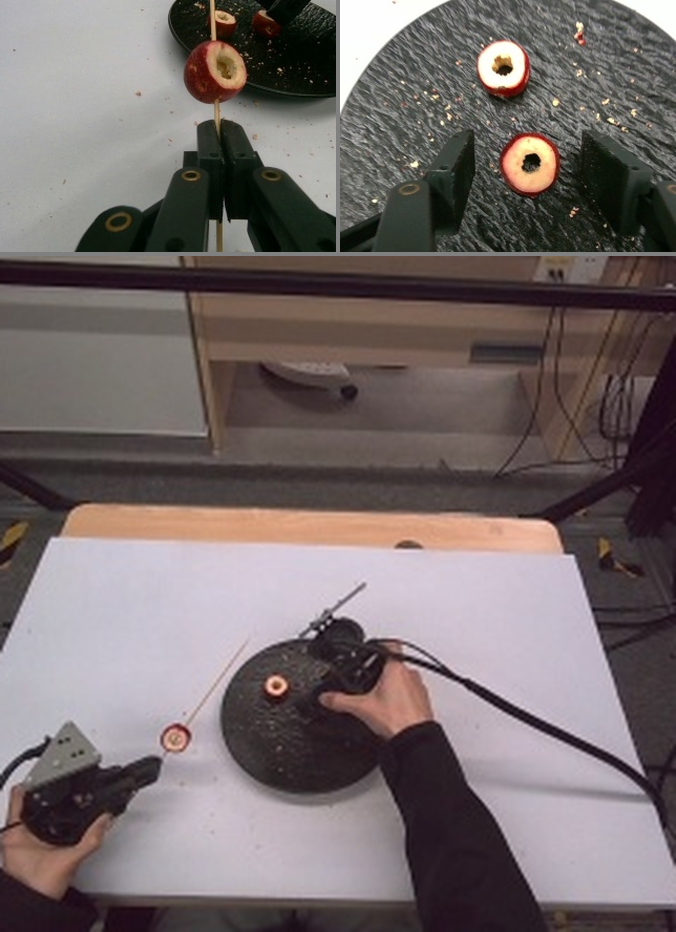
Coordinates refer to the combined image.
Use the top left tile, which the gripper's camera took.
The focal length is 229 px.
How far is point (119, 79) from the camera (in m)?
0.192
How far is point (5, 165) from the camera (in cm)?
13.5
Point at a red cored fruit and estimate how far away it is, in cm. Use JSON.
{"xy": [214, 73], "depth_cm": 8.6}
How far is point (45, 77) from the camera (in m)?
0.184
